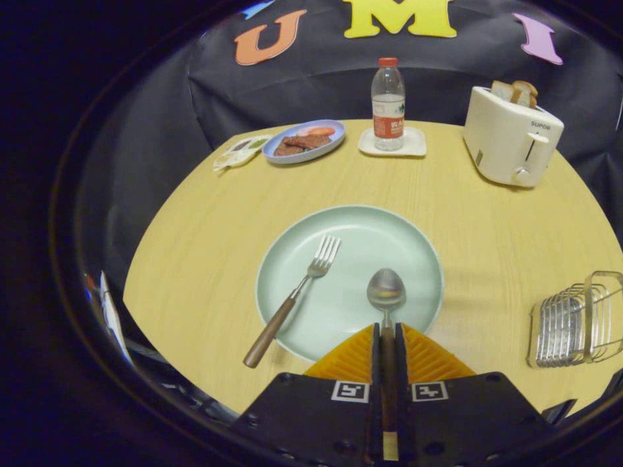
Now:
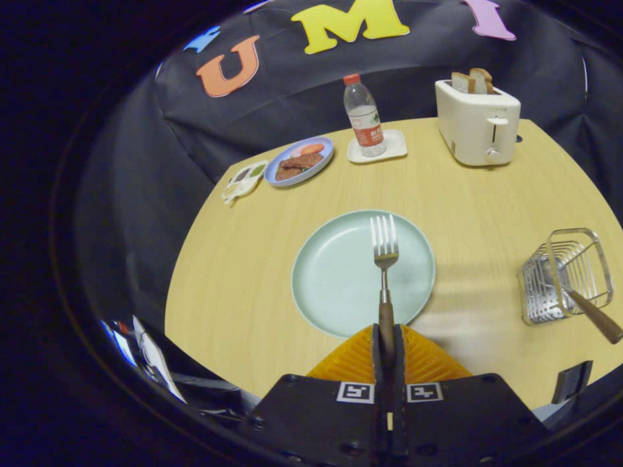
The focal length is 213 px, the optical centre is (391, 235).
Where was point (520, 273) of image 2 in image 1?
[536, 308]
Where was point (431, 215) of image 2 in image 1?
[443, 226]
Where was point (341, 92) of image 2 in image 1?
[371, 75]
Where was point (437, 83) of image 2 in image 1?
[476, 89]
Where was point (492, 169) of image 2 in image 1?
[515, 190]
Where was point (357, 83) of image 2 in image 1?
[393, 66]
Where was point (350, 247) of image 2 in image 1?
[342, 245]
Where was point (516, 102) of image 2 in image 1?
[560, 123]
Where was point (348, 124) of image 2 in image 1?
[368, 112]
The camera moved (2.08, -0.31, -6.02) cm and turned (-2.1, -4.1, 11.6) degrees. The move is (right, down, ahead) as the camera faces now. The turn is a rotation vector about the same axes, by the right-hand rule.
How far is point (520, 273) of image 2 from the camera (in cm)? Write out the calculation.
In image 1: (536, 308)
Lens distortion: too large to triangulate
Depth ≈ 24.0 cm
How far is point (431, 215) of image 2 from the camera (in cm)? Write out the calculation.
In image 1: (443, 226)
Lens distortion: small
Without the rotation = (443, 226) rotated by (2.1, 4.1, -11.6) degrees = (456, 206)
Shift in x = 456 − 431 = 25 px
Pixels from centre = 456 − 391 = 65 px
Depth = (focal length × move right − pixels from centre × move ahead) / shift = (213 × 2.08 − 65 × (-6.02)) / 25 = (443.04 − (-391.3)) / 25 = 834.34 / 25 = 33.4 cm
